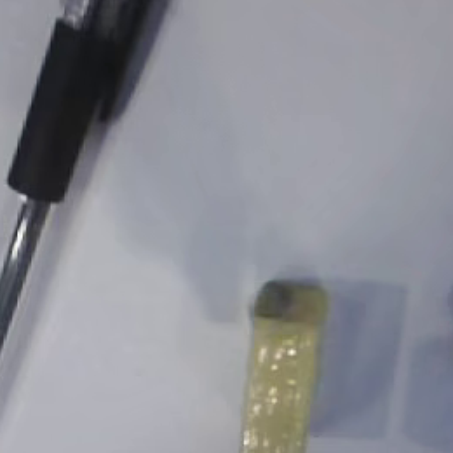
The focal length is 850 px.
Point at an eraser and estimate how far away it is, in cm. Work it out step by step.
Location: (283, 384)
Endpoints: (245, 381), (313, 390)
Size in pixels = √((313 - 245)² + (390 - 381)²) = 69 px
Real size ≈ 1.2 cm
Distance from the camera = focal length × real size / size in pixels = 850 × 1.2 / 69 = 14.8 cm
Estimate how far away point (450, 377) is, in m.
0.16
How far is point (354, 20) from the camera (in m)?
0.14
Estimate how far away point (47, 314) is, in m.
0.17
